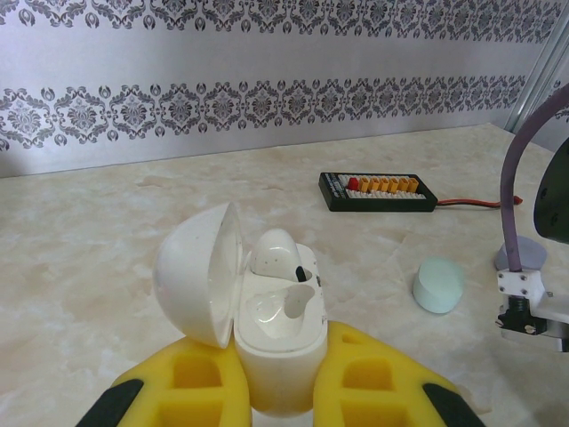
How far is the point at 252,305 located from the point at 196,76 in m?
0.443

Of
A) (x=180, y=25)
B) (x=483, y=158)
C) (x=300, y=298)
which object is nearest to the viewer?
(x=300, y=298)

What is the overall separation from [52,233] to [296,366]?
0.372 metres

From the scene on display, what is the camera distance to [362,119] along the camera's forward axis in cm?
61.9

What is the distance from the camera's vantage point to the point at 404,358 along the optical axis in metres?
0.069

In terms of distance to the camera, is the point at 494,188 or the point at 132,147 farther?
the point at 494,188

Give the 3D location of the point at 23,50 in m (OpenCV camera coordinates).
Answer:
(-0.271, -0.176, 0.368)

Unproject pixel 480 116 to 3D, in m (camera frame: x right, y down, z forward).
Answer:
(0.440, -0.217, 0.755)

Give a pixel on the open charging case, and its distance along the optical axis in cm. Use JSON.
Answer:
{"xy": [271, 307], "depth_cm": 8.0}

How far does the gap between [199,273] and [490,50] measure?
2.600 feet

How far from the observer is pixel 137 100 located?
1.458 ft

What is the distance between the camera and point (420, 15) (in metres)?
0.551

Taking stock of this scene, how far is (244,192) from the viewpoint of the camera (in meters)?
0.452

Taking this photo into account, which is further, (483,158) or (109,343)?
(483,158)

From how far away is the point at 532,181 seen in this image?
1.854 ft

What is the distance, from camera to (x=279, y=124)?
1.816 ft

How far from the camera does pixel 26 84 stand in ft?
1.265

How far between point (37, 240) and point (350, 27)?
49.0cm
